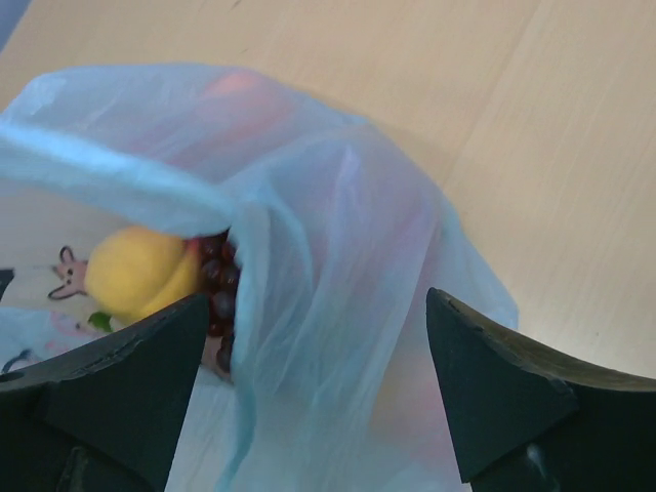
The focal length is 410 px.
What's the depth of pixel (87, 469) in this frame, in meters?
0.076

How far into the scene is pixel (371, 316), counting from the camera, in meters?
0.286

Please tell me the depth of pixel (300, 412) as seen from the camera. Answer in meters.
0.288

what is distance between pixel (464, 328) and pixel (625, 70)
Answer in meters.
0.290

the depth at pixel (152, 22), in meters?
0.400

How far away does pixel (625, 70) sit from the point where this was shot, in meters?
0.284

i need the depth for pixel (464, 328)
Answer in meters.
0.107

